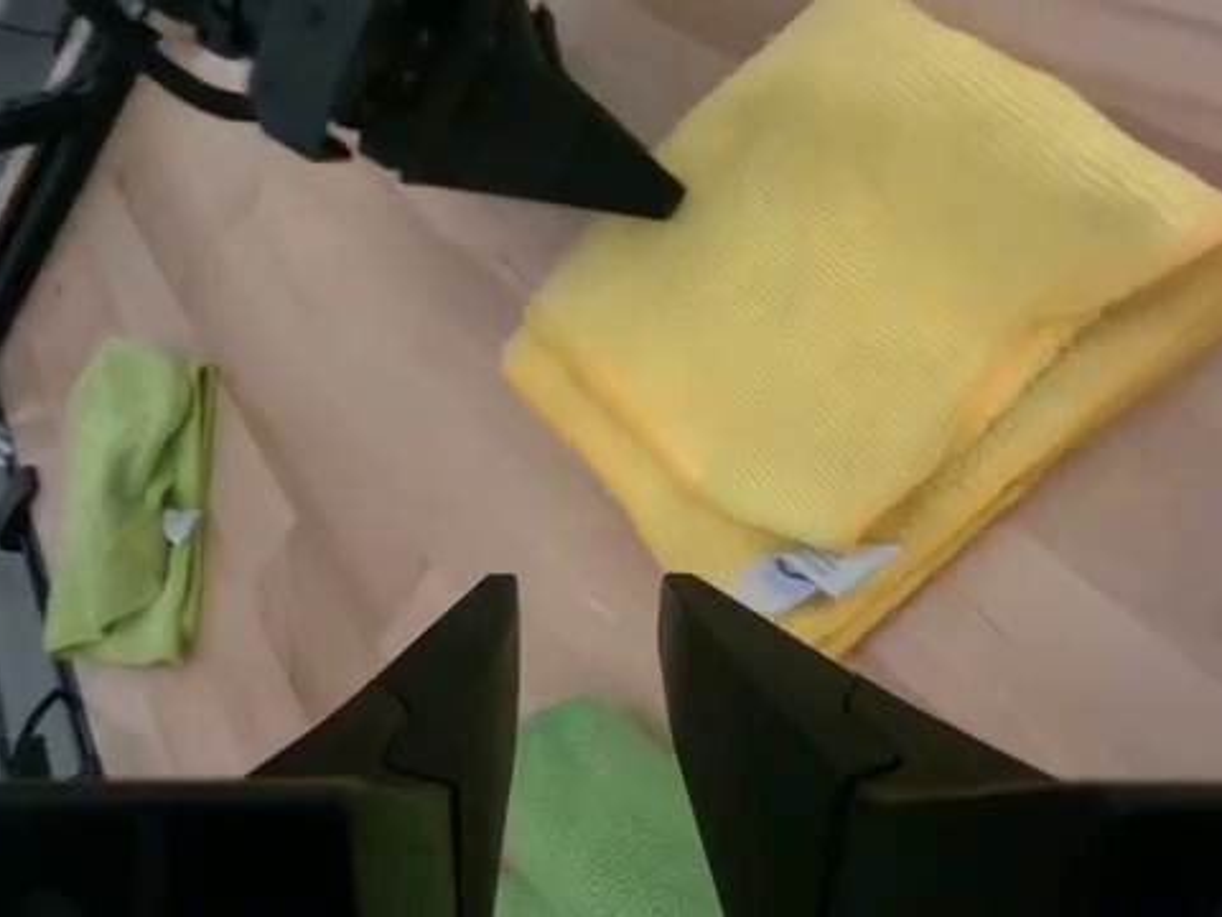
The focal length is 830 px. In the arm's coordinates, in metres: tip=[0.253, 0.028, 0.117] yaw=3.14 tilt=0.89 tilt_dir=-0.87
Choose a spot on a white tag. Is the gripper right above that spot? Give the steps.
White tag: pixel (810, 574)
Where the gripper would land: (894, 645)
Error right in the picture ≈ -0.016 m
Error up in the picture ≈ 0.019 m
Picture right, in the arm's axes = (cos(yaw), sin(yaw)) = (cos(3.14), sin(3.14)) = (-1.000, 0.002)
Picture up, in the arm's axes = (-sin(yaw), cos(yaw)) = (-0.002, -1.000)
Move = error right * picture right + error up * picture up = -0.016 * (-1.000, 0.002) + 0.019 * (-0.002, -1.000) = (0.016, -0.019) m
Target = tip + move = (0.253, 0.028) + (0.016, -0.019) = (0.269, 0.009) m
Length of the move = sqrt(0.016^2 + (-0.019)^2) = 0.025 m
Lined up (within 0.02 m)? 0.025 >= 0.02, so no
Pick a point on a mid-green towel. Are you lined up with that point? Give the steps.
Mid-green towel: pixel (591, 790)
Where the gripper would land: (894, 645)
Error right in the picture ≈ -0.078 m
Error up in the picture ≈ -0.037 m
Picture right, in the arm's axes = (cos(yaw), sin(yaw)) = (cos(3.14), sin(3.14)) = (-1.000, 0.002)
Picture up, in the arm's axes = (-sin(yaw), cos(yaw)) = (-0.002, -1.000)
Move = error right * picture right + error up * picture up = -0.078 * (-1.000, 0.002) + (-0.037) * (-0.002, -1.000) = (0.078, 0.037) m
Target = tip + move = (0.253, 0.028) + (0.078, 0.037) = (0.331, 0.065) m
Length of the move = sqrt(0.078^2 + 0.037^2) = 0.086 m
Lined up (within 0.02 m)? 0.086 >= 0.02, so no
